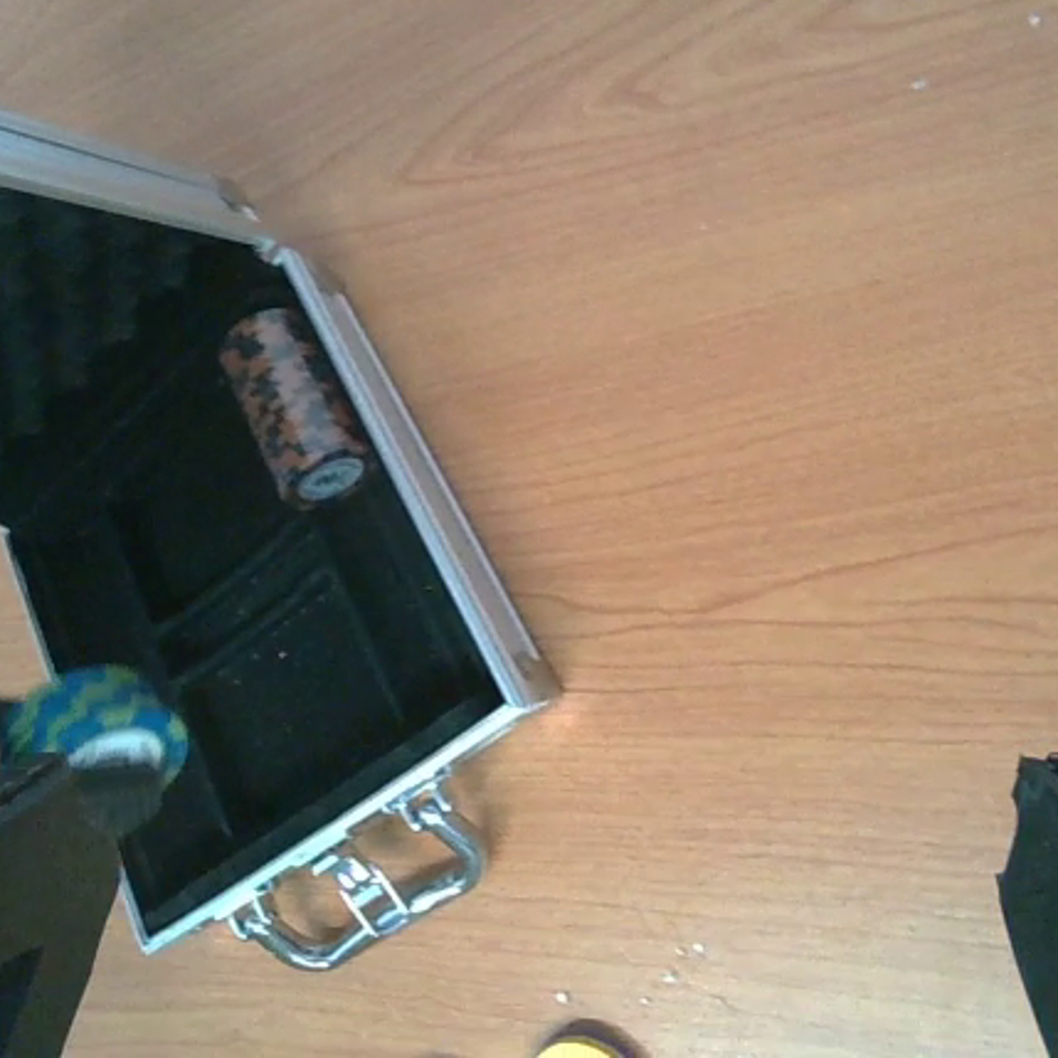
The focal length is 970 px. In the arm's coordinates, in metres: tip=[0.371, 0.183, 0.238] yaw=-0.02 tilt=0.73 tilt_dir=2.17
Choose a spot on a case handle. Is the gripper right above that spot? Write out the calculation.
Case handle: pixel (383, 908)
Spot straight below the gripper: (901, 662)
Offset right in the picture ≈ -0.184 m
Offset up in the picture ≈ -0.098 m
Picture right, in the arm's axes = (cos(yaw), sin(yaw)) = (cos(-0.02), sin(-0.02)) = (1.000, -0.020)
Picture up, in the arm's axes = (-sin(yaw), cos(yaw)) = (0.020, 1.000)
Move = offset right · picture right + offset up · picture up = -0.184 · (1.000, -0.020) + (-0.098) · (0.020, 1.000) = (-0.186, -0.094) m
Goal = tip + move = (0.371, 0.183) + (-0.186, -0.094) = (0.185, 0.089) m
Distance to move = √((-0.186)² + (-0.094)²) = 0.208 m
Lined up (within 0.02 m)? 0.208 ≥ 0.02, so no
